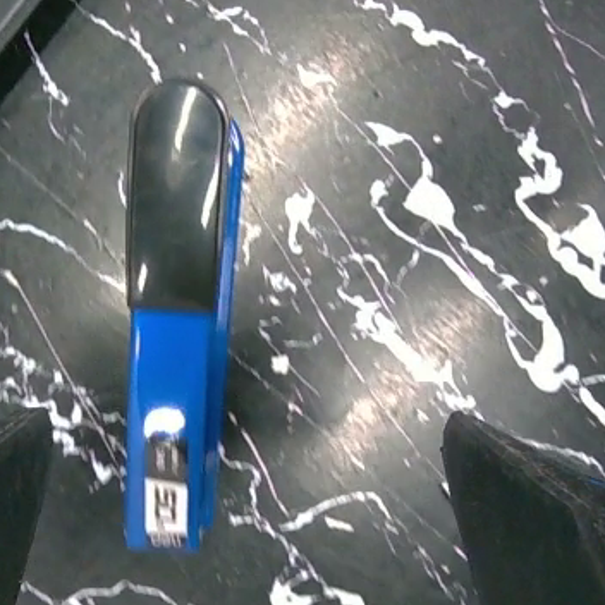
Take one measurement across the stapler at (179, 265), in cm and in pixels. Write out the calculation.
True size ≈ 14.2 cm
Opposite edges: (163, 549), (190, 80)
Size in the image = √((190 - 163)² + (549 - 80)²) = 470 px
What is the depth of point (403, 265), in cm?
24.7
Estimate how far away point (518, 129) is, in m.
0.24
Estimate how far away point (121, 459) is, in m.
0.25
